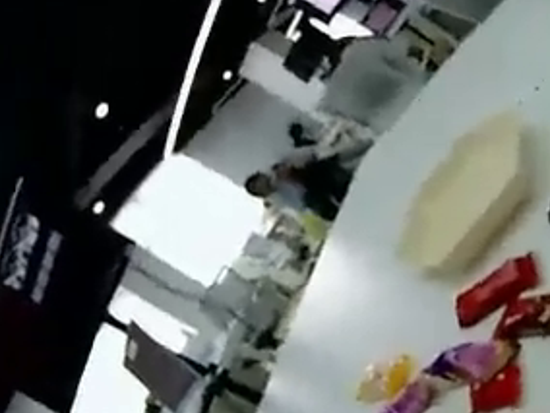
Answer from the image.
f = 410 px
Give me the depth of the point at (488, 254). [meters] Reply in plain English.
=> Along the camera's viewing axis, the point at (488, 254) is 0.34 m out.
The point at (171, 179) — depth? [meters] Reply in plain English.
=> The picture puts the point at (171, 179) at a depth of 5.81 m.
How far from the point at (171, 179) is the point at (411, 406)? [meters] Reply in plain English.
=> The estimated distance from the point at (171, 179) to the point at (411, 406) is 5.77 m.
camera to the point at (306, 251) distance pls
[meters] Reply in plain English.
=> In this image, the depth of the point at (306, 251) is roughly 4.80 m.
